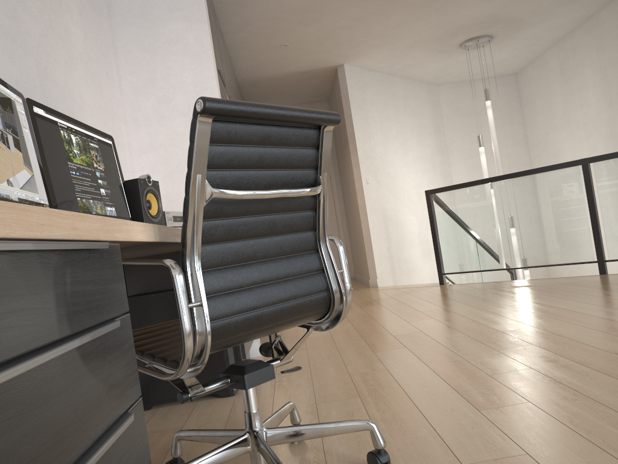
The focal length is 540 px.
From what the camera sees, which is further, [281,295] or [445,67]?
[445,67]

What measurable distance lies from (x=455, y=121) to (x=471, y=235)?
328 centimetres

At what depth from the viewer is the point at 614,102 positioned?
5.93 meters

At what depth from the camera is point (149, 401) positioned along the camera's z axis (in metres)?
2.47

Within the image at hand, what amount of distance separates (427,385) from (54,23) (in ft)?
7.48

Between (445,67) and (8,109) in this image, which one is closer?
(8,109)

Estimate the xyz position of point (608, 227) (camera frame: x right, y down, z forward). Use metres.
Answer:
(2.52, -0.04, 4.51)

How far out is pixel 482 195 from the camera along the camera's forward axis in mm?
5225

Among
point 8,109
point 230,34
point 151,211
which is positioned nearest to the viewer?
point 8,109

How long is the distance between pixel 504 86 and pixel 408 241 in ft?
10.2

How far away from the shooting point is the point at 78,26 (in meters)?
2.75

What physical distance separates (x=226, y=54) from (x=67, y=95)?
2.53 m

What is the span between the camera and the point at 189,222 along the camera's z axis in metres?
1.18

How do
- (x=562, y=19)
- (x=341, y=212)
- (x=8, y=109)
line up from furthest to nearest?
(x=341, y=212) > (x=562, y=19) > (x=8, y=109)

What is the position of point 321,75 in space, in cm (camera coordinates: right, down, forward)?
(16, -197, 672)

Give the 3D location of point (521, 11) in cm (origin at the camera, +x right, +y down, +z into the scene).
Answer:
(222, -231, 560)

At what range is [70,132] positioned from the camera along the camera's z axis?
2.08m

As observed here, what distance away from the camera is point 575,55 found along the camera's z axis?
21.4 feet

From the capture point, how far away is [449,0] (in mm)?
5039

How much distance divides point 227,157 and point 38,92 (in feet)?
4.35

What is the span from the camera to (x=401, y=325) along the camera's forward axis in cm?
364

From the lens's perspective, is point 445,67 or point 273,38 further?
point 445,67

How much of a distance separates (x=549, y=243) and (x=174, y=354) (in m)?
4.35
